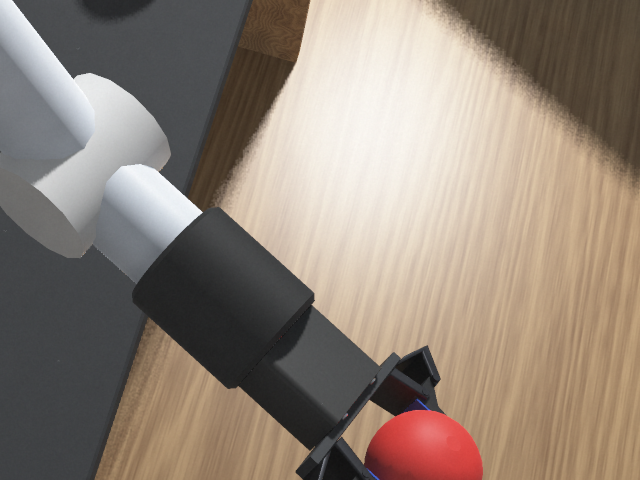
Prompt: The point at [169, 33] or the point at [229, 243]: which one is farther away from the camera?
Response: The point at [169, 33]

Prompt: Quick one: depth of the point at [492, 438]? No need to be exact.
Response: 65 inches

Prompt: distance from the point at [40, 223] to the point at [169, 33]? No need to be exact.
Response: 11 inches

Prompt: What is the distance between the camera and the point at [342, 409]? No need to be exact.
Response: 28 inches

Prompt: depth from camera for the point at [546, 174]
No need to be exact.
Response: 72 inches

